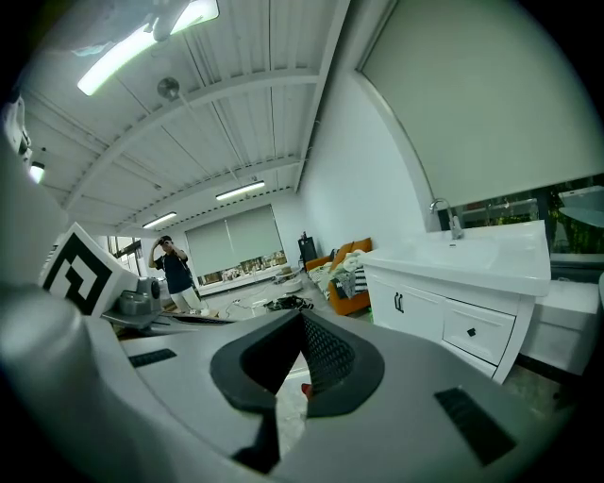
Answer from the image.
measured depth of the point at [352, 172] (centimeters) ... 157
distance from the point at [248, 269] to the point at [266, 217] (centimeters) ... 179
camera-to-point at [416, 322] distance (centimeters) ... 57
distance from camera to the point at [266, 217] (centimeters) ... 454
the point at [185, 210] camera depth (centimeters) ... 351
